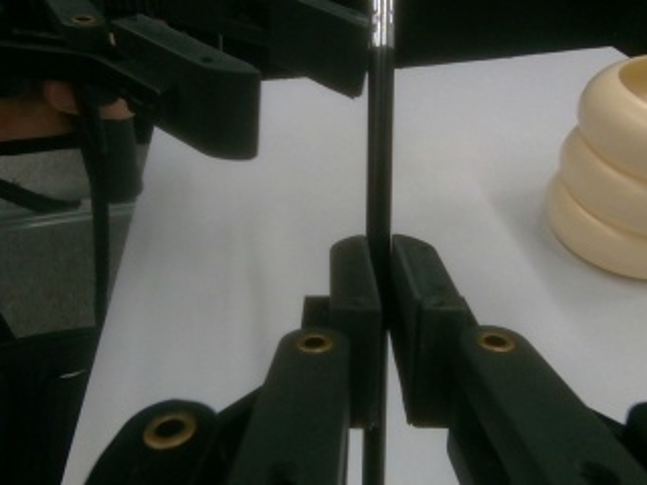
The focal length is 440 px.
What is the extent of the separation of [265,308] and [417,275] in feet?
0.591

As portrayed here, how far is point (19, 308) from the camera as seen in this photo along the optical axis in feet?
3.282

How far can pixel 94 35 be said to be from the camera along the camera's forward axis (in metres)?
0.102

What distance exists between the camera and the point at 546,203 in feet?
0.913

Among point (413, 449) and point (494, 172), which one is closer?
point (413, 449)

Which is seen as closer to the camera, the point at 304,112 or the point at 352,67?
the point at 352,67

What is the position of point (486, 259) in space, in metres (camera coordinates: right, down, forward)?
(0.101, 0.011, 0.268)

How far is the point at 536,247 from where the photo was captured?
27.2 cm

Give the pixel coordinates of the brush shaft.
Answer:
[379,152]

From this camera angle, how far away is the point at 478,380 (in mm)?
60

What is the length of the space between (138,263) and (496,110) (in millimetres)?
325

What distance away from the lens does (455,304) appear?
2.87 inches

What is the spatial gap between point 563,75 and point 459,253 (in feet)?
0.943

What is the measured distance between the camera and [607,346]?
0.728ft

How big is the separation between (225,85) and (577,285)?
0.238 metres

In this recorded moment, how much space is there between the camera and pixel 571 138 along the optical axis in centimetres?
25.3

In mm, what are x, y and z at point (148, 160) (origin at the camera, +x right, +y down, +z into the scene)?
(-142, -67, 361)

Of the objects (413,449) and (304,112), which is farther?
(304,112)
